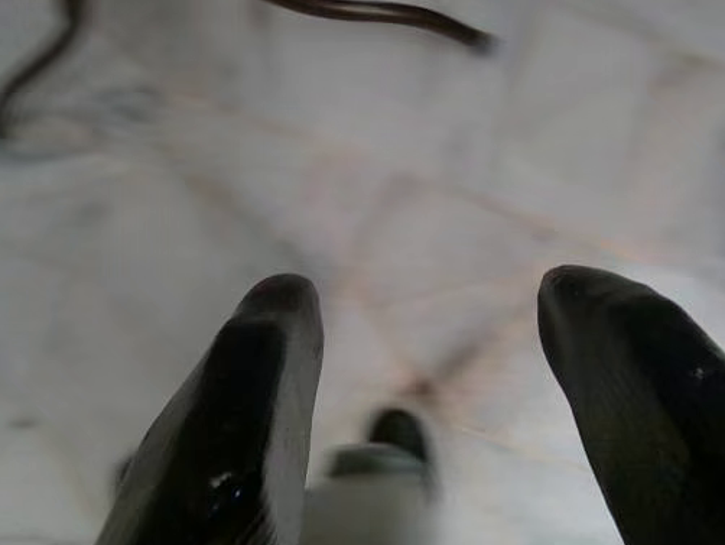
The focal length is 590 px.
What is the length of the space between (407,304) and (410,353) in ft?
0.18

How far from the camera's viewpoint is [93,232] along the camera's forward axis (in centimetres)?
79.1

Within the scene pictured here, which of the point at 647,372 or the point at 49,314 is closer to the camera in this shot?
the point at 647,372

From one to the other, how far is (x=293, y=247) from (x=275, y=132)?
16.8 cm

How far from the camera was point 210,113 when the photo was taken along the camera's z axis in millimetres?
790

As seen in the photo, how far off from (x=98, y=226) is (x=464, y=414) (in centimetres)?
53.8

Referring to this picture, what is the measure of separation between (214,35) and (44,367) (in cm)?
50.2

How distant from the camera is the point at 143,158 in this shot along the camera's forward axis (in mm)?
793

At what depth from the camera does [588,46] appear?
752 millimetres

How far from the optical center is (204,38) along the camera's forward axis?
2.640 ft

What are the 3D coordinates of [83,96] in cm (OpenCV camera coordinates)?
(-39.0, -24.6, 81.0)

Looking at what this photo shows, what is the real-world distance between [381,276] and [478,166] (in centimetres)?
17.8

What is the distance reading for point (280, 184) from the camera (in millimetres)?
754

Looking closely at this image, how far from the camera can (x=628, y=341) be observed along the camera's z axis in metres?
0.07

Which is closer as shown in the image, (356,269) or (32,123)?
(356,269)

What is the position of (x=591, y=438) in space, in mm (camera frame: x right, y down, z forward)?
(33, 24, 83)

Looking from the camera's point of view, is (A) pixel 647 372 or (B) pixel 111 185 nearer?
(A) pixel 647 372

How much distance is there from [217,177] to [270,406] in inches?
29.50

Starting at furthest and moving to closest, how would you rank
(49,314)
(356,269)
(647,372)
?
(49,314), (356,269), (647,372)

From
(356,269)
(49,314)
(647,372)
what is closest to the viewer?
(647,372)

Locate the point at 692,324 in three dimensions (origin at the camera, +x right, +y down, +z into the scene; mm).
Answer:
(41, 6, 71)

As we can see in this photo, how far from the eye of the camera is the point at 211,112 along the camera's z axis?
0.79 meters

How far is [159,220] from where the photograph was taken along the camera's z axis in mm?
780
